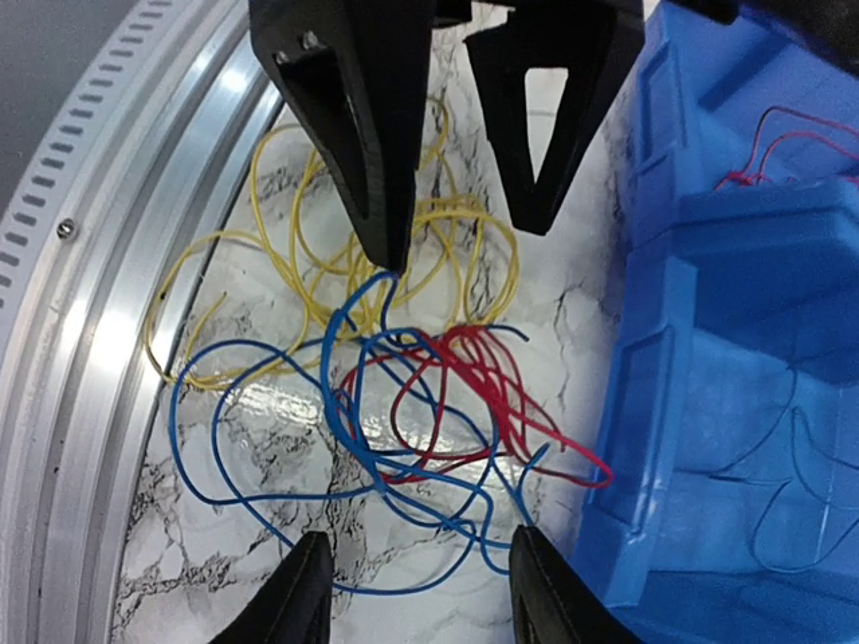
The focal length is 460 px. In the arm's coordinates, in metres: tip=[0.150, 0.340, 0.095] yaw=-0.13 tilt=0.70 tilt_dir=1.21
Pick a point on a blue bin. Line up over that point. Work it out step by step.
Blue bin: pixel (720, 537)
Going straight down, the gripper lands at: (383, 496)
Gap right in the picture ≈ 0.176 m
Gap up in the picture ≈ -0.045 m
Picture right, in the arm's axes = (cos(yaw), sin(yaw)) = (cos(-0.13), sin(-0.13)) = (0.992, -0.130)
Picture up, in the arm's axes = (-sin(yaw), cos(yaw)) = (0.130, 0.992)
Move = gap right × picture right + gap up × picture up = 0.176 × (0.992, -0.130) + (-0.045) × (0.130, 0.992) = (0.169, -0.068) m
Goal = tip + move = (0.150, 0.340) + (0.169, -0.068) = (0.319, 0.272) m
Length of the move = √(0.169² + (-0.068)²) = 0.182 m
Lined up before moving (within 0.02 m)? 0.182 ≥ 0.02, so no
